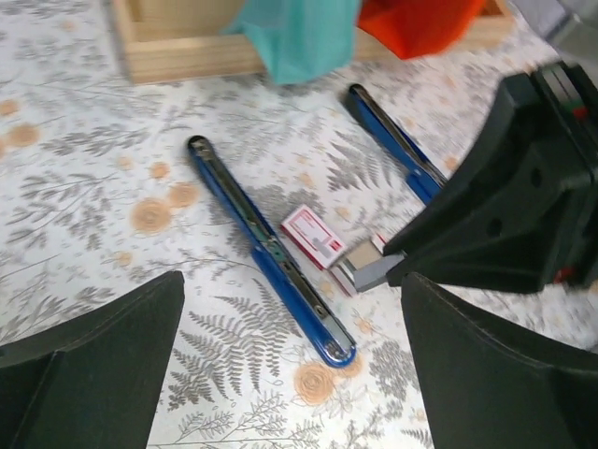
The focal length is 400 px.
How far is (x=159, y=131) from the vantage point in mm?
460

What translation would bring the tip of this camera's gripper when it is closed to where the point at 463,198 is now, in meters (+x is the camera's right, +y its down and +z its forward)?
(0.083, -0.033, 0.048)

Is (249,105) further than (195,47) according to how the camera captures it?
Yes

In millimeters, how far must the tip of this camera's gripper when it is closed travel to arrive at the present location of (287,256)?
260

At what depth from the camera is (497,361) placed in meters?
0.08

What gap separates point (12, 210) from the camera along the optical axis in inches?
15.36

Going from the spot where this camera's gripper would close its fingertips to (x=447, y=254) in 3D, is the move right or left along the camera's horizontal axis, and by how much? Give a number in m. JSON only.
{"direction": "right", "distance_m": 0.077}

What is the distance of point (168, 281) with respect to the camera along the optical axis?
0.441ft

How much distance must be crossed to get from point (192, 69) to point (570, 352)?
49.0 cm

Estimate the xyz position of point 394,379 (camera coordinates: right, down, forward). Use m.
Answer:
(0.099, 0.160, 0.413)

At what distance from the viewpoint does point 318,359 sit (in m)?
0.40

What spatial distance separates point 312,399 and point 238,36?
40.9 centimetres

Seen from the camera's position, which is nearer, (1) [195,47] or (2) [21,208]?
(2) [21,208]

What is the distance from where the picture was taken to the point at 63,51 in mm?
471

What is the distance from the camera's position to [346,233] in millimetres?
465

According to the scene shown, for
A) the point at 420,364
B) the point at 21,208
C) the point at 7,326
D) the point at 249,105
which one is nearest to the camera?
the point at 420,364

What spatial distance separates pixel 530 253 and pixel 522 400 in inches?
5.67

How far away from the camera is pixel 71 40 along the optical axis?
47.9cm

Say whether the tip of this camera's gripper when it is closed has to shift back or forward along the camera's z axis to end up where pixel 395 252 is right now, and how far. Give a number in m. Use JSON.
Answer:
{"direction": "forward", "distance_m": 0.089}

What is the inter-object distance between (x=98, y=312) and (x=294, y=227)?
34.2cm

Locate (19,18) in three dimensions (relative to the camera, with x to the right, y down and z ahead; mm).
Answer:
(-333, -245, 475)

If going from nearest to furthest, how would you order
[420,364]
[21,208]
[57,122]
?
[420,364] → [21,208] → [57,122]

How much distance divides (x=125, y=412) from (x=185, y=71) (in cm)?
45.7

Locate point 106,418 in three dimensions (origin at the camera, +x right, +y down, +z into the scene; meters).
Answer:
(-0.044, 0.044, 0.090)

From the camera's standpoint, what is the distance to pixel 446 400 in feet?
0.34

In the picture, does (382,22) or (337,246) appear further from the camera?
(382,22)

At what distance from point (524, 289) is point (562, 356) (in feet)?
0.50
